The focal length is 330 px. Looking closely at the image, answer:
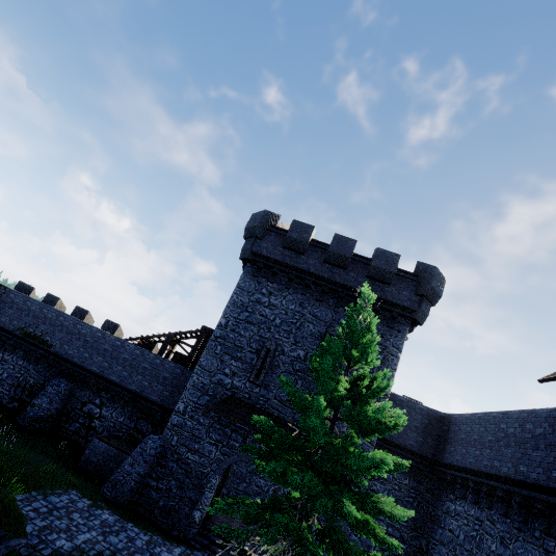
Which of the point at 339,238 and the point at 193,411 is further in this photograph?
the point at 339,238

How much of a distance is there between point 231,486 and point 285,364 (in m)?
11.2

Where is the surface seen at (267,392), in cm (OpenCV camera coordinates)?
(-55, 597, 1689)

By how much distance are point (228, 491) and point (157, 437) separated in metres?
8.93

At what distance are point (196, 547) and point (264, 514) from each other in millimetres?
9111

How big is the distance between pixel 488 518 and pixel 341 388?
403 inches

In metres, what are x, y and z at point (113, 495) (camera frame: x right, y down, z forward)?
(-7.42, 9.85, 14.15)

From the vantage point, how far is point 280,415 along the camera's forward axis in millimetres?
16434

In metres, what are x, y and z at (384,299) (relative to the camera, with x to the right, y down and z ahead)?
(5.76, 1.27, 18.44)

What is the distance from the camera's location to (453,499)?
15659mm

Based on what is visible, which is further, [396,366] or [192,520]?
[396,366]

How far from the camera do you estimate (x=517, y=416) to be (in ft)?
43.0

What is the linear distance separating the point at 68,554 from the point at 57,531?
1046 millimetres

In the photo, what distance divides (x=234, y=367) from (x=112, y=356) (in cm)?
896

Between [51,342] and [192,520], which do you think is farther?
[51,342]

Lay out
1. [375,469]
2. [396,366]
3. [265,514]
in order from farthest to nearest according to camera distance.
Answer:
[396,366]
[265,514]
[375,469]

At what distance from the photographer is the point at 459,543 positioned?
14.0 meters

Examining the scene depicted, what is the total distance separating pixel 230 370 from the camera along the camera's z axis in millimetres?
17345

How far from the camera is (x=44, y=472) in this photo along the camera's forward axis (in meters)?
13.4

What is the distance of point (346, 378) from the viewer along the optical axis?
9353 mm

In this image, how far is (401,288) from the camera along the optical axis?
1874 cm

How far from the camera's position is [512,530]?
1163 cm

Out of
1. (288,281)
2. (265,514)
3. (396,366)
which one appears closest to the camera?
(265,514)
